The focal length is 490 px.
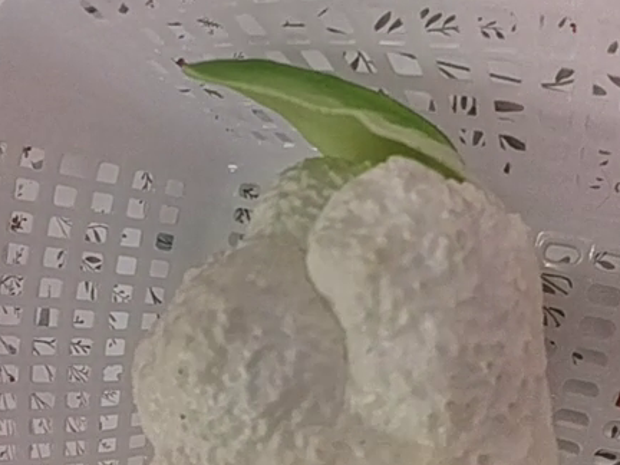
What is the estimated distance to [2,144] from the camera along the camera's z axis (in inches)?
5.07

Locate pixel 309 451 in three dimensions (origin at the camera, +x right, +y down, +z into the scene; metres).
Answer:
(0.000, 0.030, 0.062)

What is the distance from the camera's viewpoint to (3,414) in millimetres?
142

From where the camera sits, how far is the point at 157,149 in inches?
6.68

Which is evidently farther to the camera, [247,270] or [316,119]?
[316,119]

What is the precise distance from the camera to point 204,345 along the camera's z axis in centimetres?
6.8

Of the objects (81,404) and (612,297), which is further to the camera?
(81,404)

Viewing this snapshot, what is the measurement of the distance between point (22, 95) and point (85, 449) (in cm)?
13.6

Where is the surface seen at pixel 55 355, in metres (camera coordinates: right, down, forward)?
(-0.092, 0.045, 0.158)

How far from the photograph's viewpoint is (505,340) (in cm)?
6.6

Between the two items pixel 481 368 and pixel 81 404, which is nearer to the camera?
pixel 481 368

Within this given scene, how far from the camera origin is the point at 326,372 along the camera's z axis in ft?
0.22

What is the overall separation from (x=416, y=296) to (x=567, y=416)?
0.10m

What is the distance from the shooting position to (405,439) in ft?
0.20

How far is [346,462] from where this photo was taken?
0.200ft

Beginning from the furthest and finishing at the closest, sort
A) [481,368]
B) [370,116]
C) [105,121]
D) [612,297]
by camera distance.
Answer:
[105,121] → [612,297] → [370,116] → [481,368]

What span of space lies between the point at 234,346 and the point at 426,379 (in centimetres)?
2.7

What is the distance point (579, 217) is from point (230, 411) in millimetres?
114

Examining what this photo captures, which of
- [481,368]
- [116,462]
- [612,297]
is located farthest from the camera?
[116,462]

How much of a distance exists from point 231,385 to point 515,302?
44 millimetres

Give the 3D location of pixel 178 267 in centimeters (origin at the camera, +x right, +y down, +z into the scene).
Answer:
(-5.3, 1.4, 19.3)

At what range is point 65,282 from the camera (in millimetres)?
158

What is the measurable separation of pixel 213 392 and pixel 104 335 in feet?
0.41
